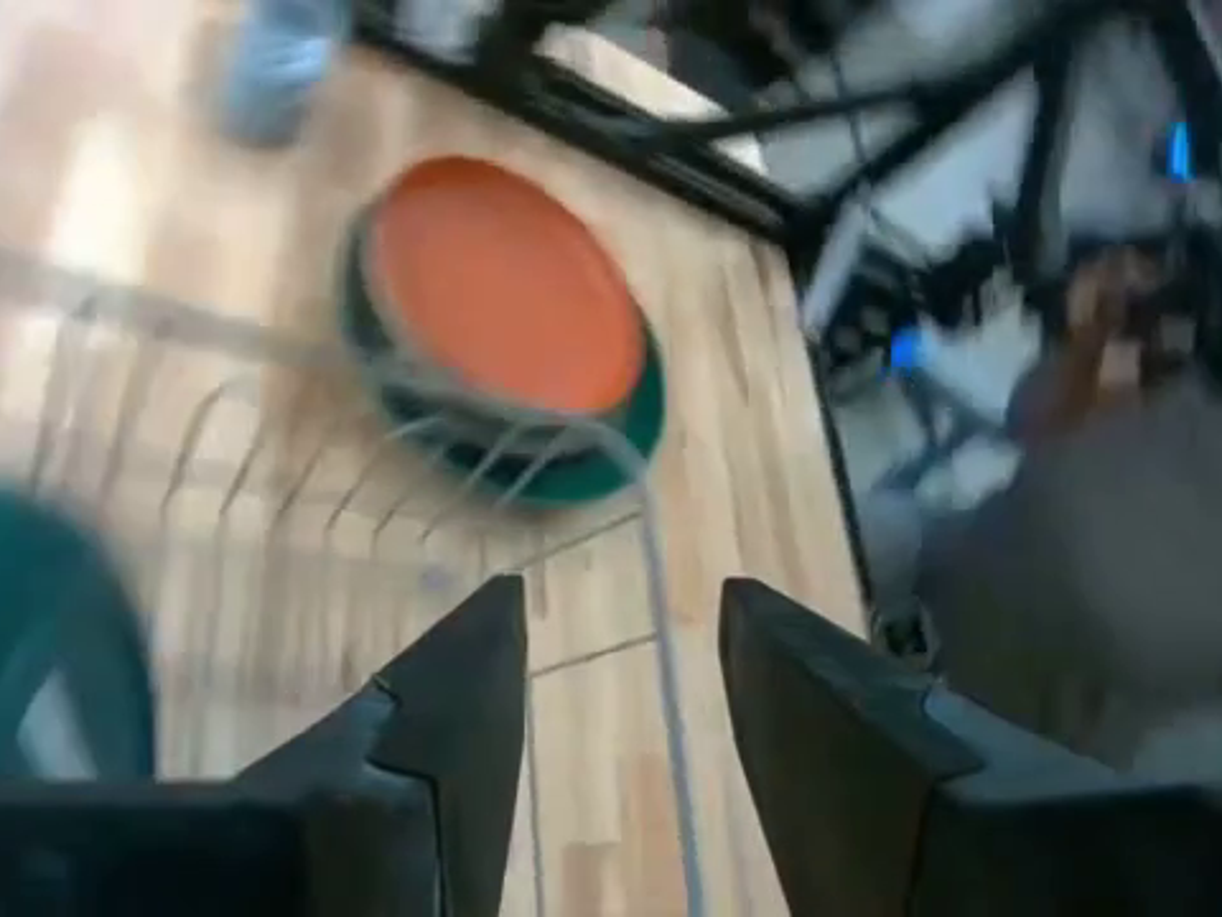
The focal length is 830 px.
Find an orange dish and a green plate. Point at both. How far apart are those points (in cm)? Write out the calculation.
Orange dish: at (502, 296), depth ≈ 52.0 cm
Green plate: at (576, 480), depth ≈ 52.6 cm
Gap across the image ≈ 12.5 cm
Depth gap = 52.6 - 52.0 = 0.6 cm
Straight-line distance = √(gap across the image² + depth gap²) = √(12.5² + 0.6²) = 12.5 cm
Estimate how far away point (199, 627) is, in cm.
39.3
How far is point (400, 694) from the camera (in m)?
0.071
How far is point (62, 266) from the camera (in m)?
0.430
